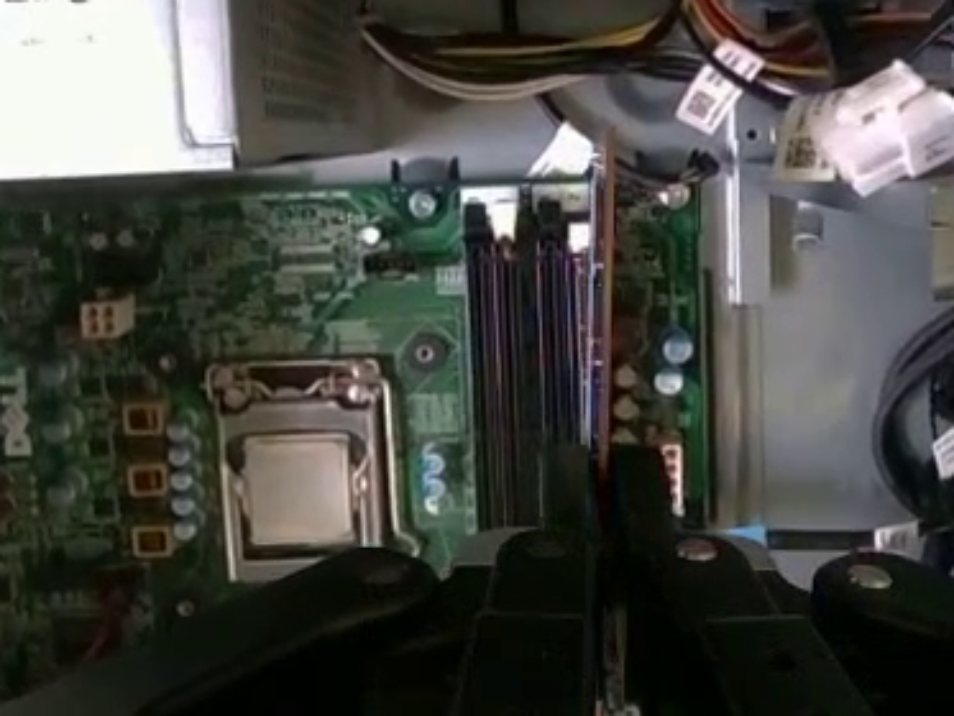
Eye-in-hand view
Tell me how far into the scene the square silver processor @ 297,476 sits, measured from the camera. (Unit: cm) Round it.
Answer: From where the picture was taken, the square silver processor @ 297,476 is about 29 centimetres away.
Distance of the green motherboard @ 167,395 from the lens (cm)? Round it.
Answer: As far as I can tell, the green motherboard @ 167,395 is 29 centimetres from the camera.
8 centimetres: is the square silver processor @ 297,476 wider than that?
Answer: No.
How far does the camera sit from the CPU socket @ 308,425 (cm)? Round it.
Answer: The CPU socket @ 308,425 lies at roughly 29 centimetres from the camera.
